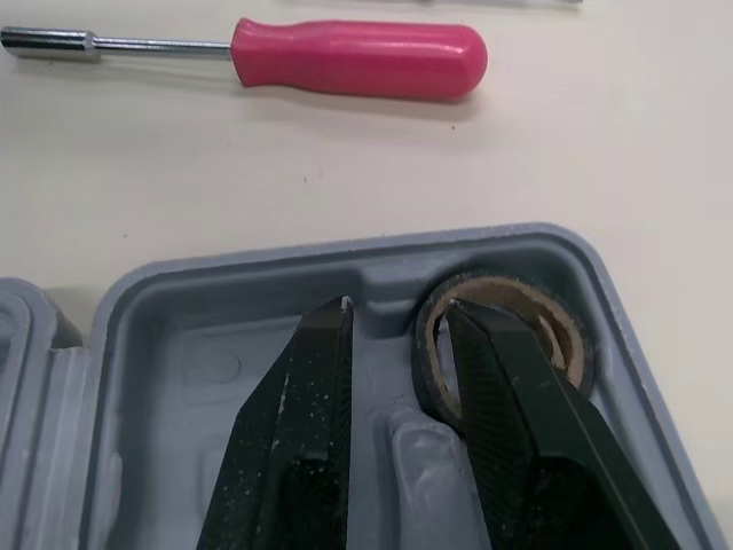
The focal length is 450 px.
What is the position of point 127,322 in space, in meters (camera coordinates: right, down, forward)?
(-0.054, 0.010, 0.100)

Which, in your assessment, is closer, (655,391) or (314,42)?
(655,391)

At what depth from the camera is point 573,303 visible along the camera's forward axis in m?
0.112

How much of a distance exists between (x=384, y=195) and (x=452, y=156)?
29 millimetres

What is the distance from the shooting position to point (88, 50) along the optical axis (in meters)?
0.159

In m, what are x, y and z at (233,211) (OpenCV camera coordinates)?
(-0.041, -0.020, 0.136)

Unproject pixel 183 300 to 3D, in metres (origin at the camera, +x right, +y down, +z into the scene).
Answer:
(-0.044, 0.005, 0.107)

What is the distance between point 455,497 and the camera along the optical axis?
8.9 centimetres

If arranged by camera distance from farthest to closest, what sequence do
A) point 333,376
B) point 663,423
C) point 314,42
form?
point 314,42 → point 663,423 → point 333,376

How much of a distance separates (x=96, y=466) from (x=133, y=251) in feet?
0.204

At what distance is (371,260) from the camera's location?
0.109m

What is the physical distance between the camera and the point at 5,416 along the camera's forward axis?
0.088 metres

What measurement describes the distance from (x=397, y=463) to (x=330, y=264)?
0.047 metres

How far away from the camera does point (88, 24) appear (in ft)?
0.574

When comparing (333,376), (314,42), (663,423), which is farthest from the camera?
(314,42)

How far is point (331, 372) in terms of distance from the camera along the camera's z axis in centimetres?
6.9

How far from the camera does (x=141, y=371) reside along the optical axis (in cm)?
10.3

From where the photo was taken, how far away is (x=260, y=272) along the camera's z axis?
0.106 meters

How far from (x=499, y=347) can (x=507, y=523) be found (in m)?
0.026

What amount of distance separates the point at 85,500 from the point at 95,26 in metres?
0.177

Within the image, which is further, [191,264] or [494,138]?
[494,138]

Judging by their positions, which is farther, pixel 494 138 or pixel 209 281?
pixel 494 138
